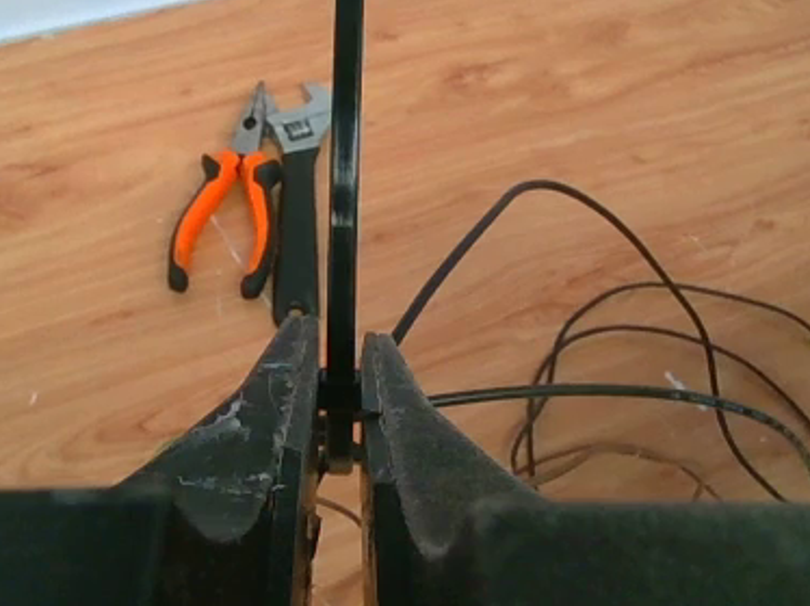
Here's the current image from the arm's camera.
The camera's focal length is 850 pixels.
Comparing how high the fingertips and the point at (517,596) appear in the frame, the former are higher.
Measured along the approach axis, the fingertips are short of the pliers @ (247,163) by 26.7 cm.
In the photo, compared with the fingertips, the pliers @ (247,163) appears higher.
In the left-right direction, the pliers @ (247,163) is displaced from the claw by 5.9 cm left.
